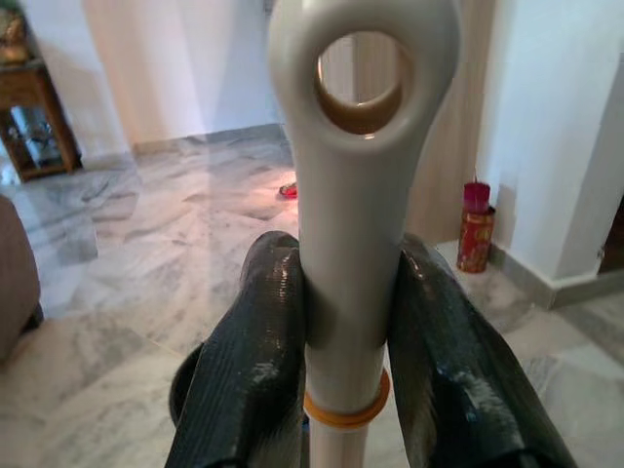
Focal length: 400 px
Quick one: depth of the spot at pixel (346, 165)? Tell me briefly.
Roughly 64 millimeters from the viewpoint.

Depth to the spot at pixel (332, 277), please. Tell me briefly.
About 74 millimeters from the camera.

The spot at pixel (592, 131) from the spot at pixel (332, 277), distance? Tell me briefly.
approx 1059 millimeters

Distance of the spot at pixel (346, 165) relative to the spot at pixel (519, 222)? Tell me briefly.
Roughly 1253 millimeters.

How far off is the spot at pixel (494, 118) from whoever took this picture? Tell me briefly.
1191 millimeters.

